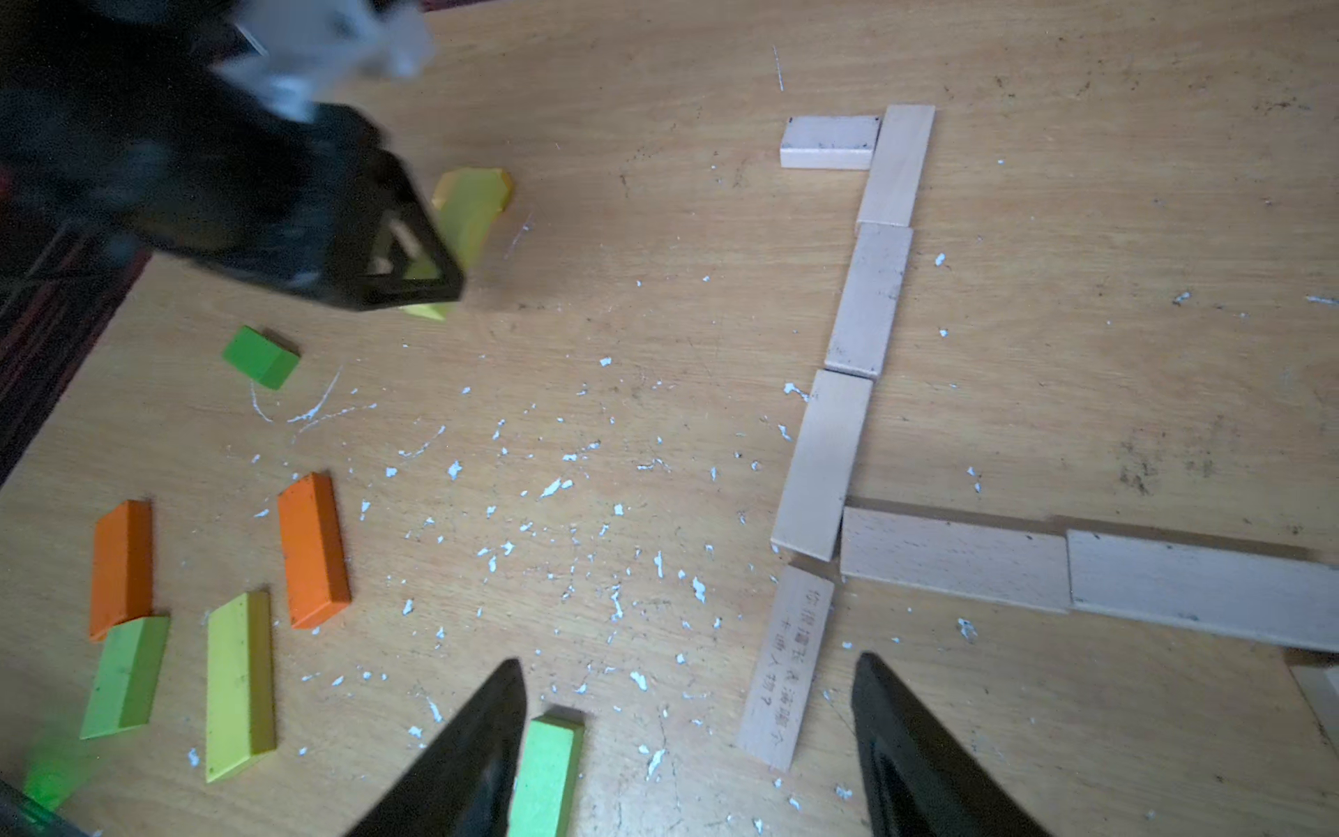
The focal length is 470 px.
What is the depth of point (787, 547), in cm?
22.7
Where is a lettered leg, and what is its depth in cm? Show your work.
Location: (785, 668)
Edge pixels: (757, 661), (813, 676)
Size in pixels = sqrt((813 - 757)^2 + (676 - 661)^2) = 58 px
True size ≈ 2.4 cm
Distance from the camera = focal length * true size / size in pixels = 470 * 2.4 / 58 = 19.4 cm
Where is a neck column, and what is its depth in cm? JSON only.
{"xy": [870, 296], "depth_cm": 26.2}
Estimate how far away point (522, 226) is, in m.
0.368
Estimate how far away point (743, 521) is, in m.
0.248
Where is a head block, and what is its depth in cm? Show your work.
Location: (830, 141)
Edge pixels: (781, 143), (875, 143)
Size in pixels = 875 - 781 = 94 px
True size ≈ 5.9 cm
Distance from the camera = focal length * true size / size in pixels = 470 * 5.9 / 94 = 29.5 cm
